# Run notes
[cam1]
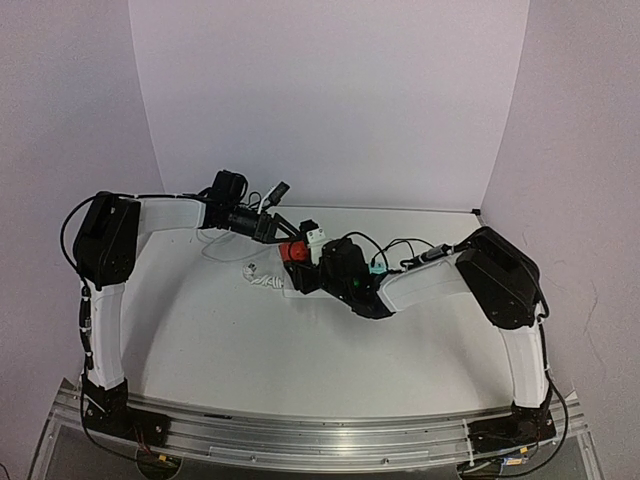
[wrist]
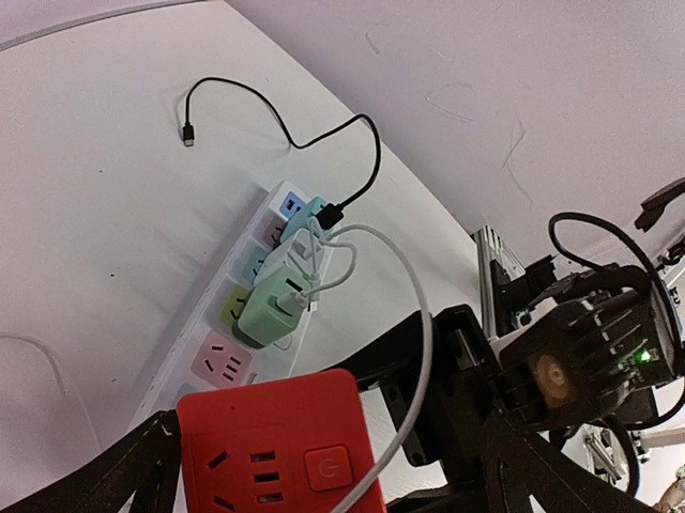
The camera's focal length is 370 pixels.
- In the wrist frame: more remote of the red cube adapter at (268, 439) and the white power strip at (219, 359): the white power strip
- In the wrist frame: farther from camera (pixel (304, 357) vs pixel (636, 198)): pixel (636, 198)
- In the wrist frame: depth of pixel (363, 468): 89 mm
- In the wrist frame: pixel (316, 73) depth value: 631 mm
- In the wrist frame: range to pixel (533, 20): 471 mm
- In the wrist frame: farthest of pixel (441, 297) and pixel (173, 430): pixel (441, 297)
